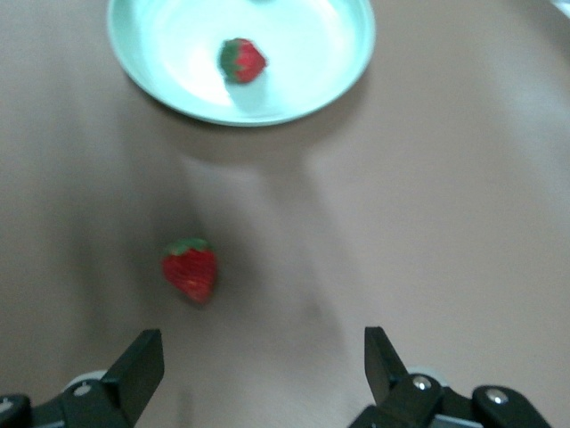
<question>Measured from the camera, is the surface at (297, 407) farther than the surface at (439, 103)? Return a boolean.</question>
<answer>false</answer>
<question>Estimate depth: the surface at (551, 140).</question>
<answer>0.276 metres</answer>
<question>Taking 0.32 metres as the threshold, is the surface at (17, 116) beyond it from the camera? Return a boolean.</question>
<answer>false</answer>
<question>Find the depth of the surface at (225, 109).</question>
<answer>0.252 metres</answer>
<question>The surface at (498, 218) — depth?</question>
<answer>0.248 metres</answer>
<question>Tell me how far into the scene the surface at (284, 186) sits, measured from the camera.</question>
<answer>0.241 metres</answer>
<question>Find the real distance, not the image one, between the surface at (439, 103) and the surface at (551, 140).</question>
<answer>0.095 metres</answer>
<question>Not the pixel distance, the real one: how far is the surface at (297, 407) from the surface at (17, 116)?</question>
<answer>0.267 metres</answer>
